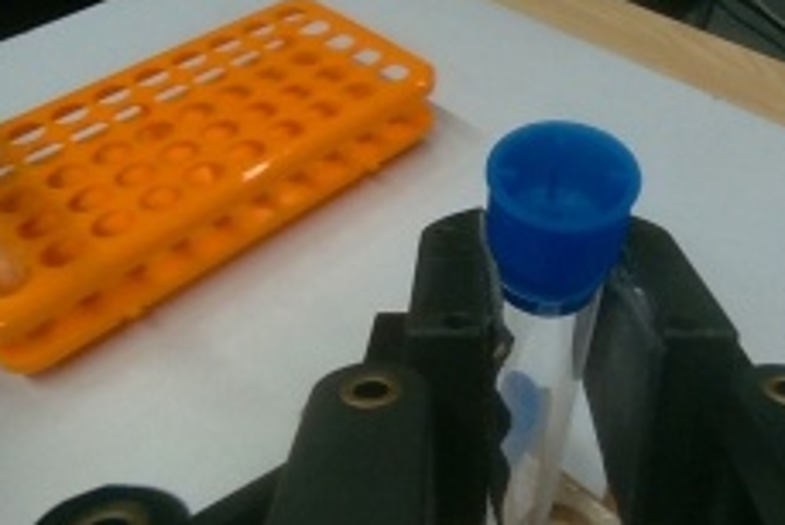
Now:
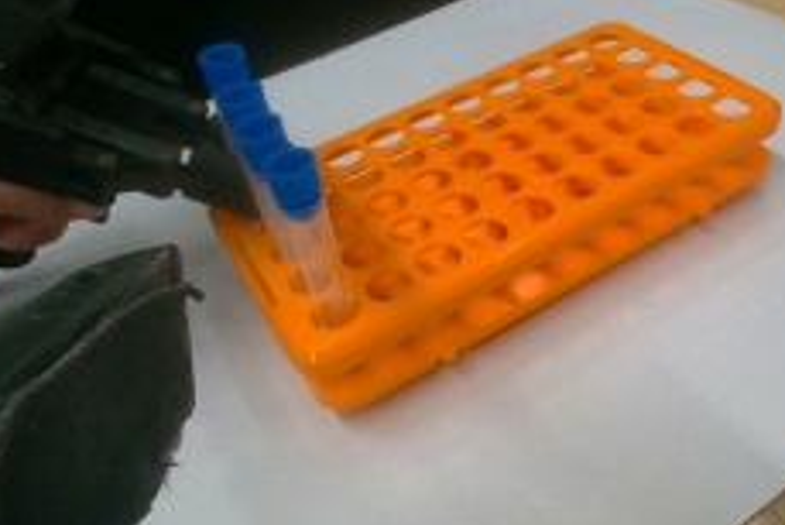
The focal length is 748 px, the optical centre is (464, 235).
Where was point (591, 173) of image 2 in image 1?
[265, 137]
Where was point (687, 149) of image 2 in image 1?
[353, 110]
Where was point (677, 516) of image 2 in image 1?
hidden
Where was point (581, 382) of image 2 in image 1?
[261, 323]
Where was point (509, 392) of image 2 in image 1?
[196, 339]
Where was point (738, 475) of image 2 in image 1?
hidden
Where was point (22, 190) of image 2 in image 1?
out of view
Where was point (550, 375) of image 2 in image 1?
[234, 320]
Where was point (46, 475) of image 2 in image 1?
on the gripper
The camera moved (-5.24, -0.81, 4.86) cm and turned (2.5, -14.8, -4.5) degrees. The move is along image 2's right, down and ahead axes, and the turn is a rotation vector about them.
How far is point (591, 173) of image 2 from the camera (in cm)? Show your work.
Match in image 1: (265, 137)
Lens distortion: small
Without the rotation = (265, 137) rotated by (-2.5, 14.8, 4.5) degrees = (470, 166)
Parallax in x = 470 − 591 = -121 px
Pixels from centre = 470 − 464 = 6 px
Depth = (focal length × move right − pixels from centre × move ahead) / parallax = (748 × (-5.24) − 6 × 4.86) / (-121) = (-3919.52 − 29.16) / (-121) = -3948.68 / (-121) = 32.6 cm
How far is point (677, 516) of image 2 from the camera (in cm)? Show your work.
Match in image 1: hidden, so can't triangulate
Estimated depth ≈ 25.1 cm
